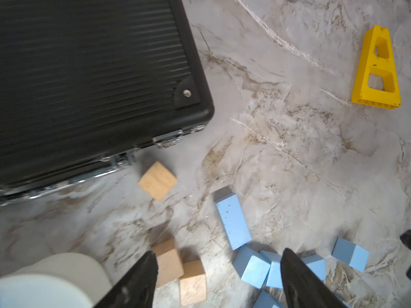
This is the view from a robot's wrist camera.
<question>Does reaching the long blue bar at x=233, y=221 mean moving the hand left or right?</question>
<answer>Right</answer>
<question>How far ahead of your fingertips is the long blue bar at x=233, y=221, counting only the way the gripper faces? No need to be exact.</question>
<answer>10 cm</answer>
